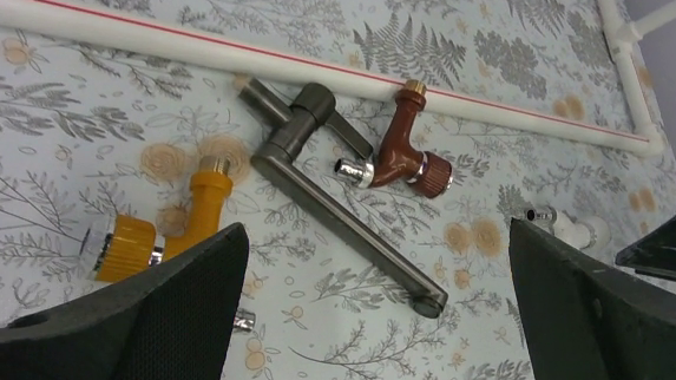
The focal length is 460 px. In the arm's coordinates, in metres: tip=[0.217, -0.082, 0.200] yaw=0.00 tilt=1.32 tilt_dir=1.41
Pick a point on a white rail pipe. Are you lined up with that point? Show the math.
White rail pipe: at (30, 12)
Spot straight below the gripper: (218, 304)
Error right in the image ≈ -0.142 m
Error up in the image ≈ 0.160 m
Image right, in the arm's axes = (cos(yaw), sin(yaw)) = (cos(0.00), sin(0.00)) = (1.000, 0.000)
Image up, in the arm's axes = (-sin(yaw), cos(yaw)) = (0.000, 1.000)
Move = error right × image right + error up × image up = -0.142 × (1.000, 0.000) + 0.160 × (0.000, 1.000) = (-0.142, 0.160) m
New position = tip + move = (0.217, -0.082) + (-0.142, 0.160) = (0.075, 0.078) m
Length of the move = √((-0.142)² + 0.160²) = 0.214 m
Lined up (within 0.02 m)? 0.214 ≥ 0.02, so no
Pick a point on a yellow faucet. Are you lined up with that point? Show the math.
Yellow faucet: at (122, 248)
Spot straight below the gripper: (218, 304)
Error right in the image ≈ -0.065 m
Error up in the image ≈ 0.020 m
Image right, in the arm's axes = (cos(yaw), sin(yaw)) = (cos(0.00), sin(0.00)) = (1.000, 0.000)
Image up, in the arm's axes = (-sin(yaw), cos(yaw)) = (0.000, 1.000)
Move = error right × image right + error up × image up = -0.065 × (1.000, 0.000) + 0.020 × (0.000, 1.000) = (-0.065, 0.020) m
New position = tip + move = (0.217, -0.082) + (-0.065, 0.020) = (0.152, -0.062) m
Length of the move = √((-0.065)² + 0.020²) = 0.068 m
Lined up (within 0.02 m)? 0.068 ≥ 0.02, so no
